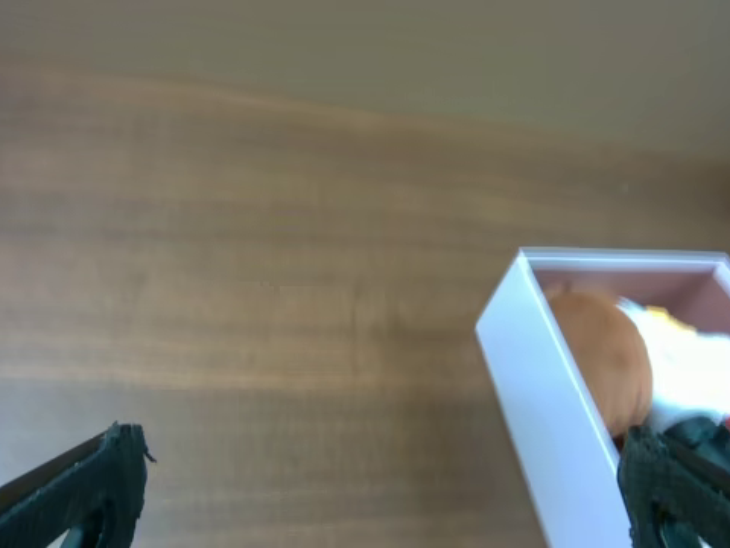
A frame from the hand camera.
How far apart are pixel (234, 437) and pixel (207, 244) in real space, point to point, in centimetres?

Best guess: 17.0 cm.

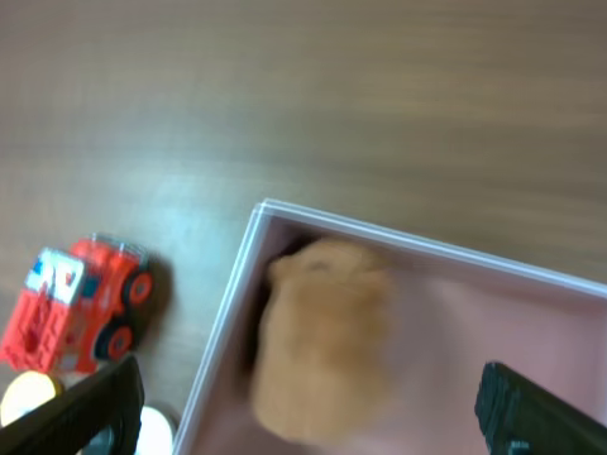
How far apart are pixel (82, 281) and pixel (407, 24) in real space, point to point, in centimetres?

Best guess: 29.9 cm.

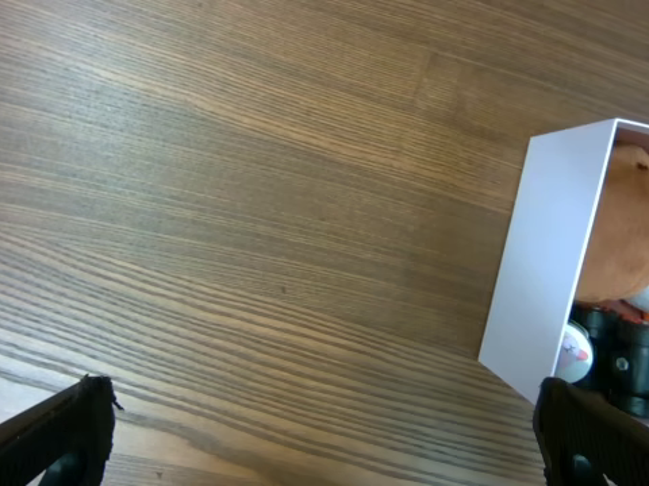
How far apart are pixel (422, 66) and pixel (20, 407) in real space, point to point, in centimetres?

Best guess: 40.2 cm.

